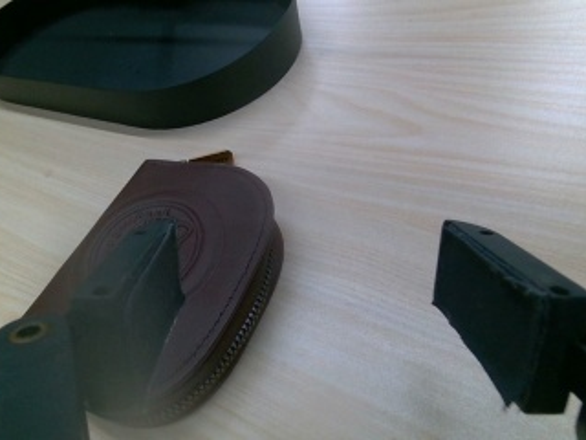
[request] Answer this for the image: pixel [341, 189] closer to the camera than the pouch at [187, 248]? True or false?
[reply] false
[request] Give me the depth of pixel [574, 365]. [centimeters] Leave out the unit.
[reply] 6.9
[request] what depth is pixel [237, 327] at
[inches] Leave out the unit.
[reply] 5.5
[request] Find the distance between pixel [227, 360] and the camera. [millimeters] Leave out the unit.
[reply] 140
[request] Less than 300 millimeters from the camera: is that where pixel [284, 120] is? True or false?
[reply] true
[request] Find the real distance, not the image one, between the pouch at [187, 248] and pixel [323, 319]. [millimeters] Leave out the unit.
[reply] 60
